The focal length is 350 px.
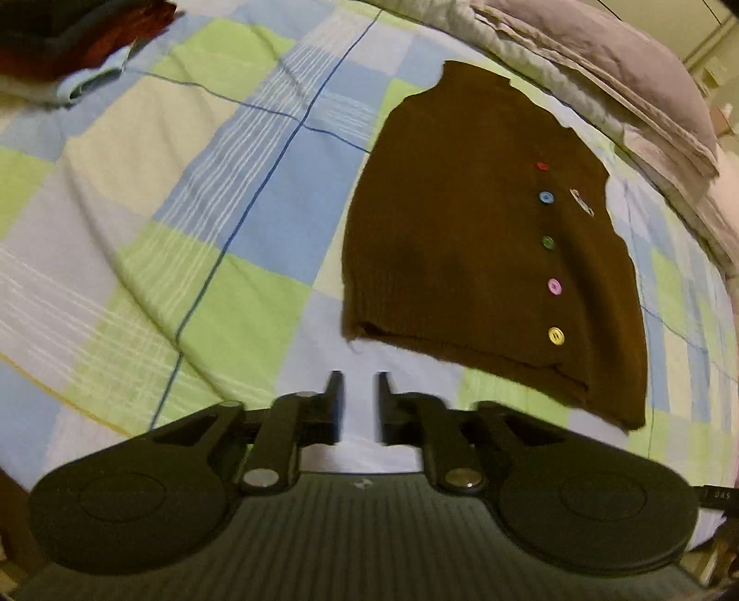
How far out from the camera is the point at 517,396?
0.283 m

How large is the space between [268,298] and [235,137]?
0.170 meters

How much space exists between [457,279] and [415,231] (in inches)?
2.21

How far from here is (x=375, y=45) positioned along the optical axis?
1.393 ft

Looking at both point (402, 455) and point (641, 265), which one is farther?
point (641, 265)

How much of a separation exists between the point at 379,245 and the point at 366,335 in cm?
7.7

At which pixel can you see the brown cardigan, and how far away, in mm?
[466, 240], 313 mm

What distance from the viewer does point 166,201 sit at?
0.808 feet

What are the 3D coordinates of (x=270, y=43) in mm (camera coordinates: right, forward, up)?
(-124, 361, 340)

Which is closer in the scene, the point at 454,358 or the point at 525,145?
the point at 454,358

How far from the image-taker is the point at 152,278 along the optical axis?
0.725 ft

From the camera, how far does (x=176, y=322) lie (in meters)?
0.217

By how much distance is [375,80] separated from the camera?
39.0 cm

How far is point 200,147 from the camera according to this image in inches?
10.87

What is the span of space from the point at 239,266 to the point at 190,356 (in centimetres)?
7.7

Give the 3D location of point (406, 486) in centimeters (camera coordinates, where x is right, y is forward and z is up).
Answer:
(0.8, 6.0, -3.7)

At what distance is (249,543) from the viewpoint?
0.043 metres

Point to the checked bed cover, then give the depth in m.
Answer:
(207,221), 0.253 m

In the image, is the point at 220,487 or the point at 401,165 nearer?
the point at 220,487
